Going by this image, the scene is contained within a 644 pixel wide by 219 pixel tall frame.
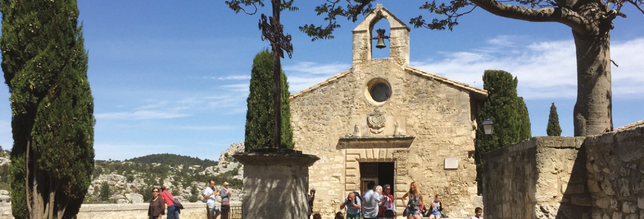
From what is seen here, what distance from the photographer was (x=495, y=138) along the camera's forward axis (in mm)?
17844

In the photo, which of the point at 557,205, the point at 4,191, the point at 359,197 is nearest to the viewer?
the point at 557,205

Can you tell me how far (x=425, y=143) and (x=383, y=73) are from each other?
8.24ft

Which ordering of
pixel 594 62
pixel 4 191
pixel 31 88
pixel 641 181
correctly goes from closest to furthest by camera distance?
pixel 641 181 → pixel 594 62 → pixel 31 88 → pixel 4 191

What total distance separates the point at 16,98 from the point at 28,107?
27 cm

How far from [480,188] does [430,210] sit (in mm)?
2803

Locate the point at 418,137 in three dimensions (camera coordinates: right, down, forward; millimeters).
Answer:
(2884, 831, 17344)

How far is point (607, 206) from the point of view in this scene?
4816mm

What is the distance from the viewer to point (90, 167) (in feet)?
37.9

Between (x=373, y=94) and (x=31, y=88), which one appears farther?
(x=373, y=94)

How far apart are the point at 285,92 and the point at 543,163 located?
13293 mm

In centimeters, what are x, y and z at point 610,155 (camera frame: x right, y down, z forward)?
(232, 37, 467)

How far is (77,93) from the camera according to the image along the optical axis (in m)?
11.1

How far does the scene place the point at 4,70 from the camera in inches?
422

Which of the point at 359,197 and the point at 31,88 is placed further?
the point at 359,197

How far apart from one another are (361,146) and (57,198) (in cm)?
917

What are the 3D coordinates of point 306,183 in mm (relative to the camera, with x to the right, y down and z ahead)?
(-211, 993, 7754)

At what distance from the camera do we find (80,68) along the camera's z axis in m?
11.3

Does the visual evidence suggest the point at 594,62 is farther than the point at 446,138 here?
No

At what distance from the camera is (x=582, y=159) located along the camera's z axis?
5.33 meters

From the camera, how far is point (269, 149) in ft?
24.2

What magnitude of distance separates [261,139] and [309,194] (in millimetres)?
2405

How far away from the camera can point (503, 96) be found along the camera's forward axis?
725 inches
